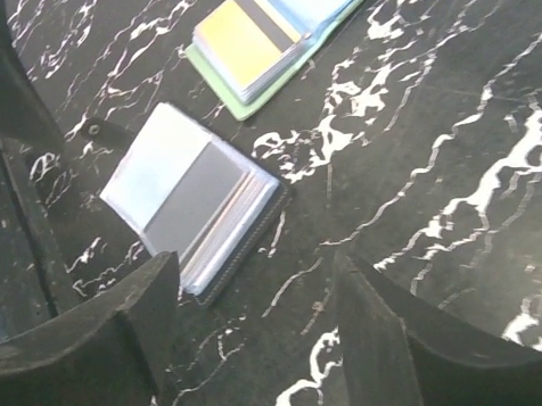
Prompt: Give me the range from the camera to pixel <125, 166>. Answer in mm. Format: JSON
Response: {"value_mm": 401}

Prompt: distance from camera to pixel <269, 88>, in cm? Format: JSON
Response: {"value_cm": 36.5}

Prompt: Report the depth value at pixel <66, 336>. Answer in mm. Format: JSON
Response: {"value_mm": 83}

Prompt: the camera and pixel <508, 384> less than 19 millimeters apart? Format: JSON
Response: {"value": false}

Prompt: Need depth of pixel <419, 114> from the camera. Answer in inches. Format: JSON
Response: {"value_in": 11.9}

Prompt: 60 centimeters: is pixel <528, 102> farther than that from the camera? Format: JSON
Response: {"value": false}

